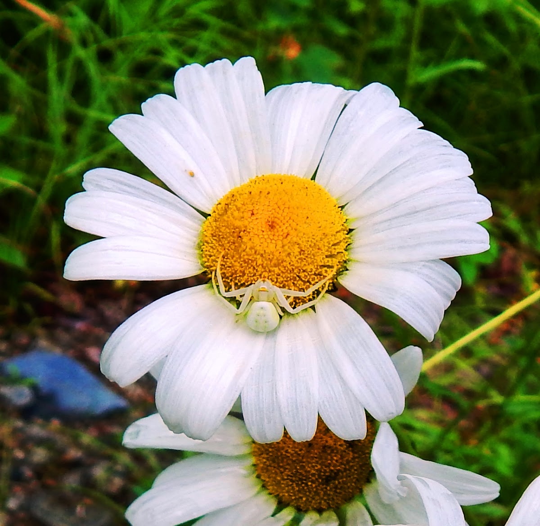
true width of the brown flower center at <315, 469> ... 1.4 centimeters
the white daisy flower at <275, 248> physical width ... 5.0 centimeters
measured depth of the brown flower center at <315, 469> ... 12.0 centimeters
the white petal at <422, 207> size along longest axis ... 1.7 centimeters
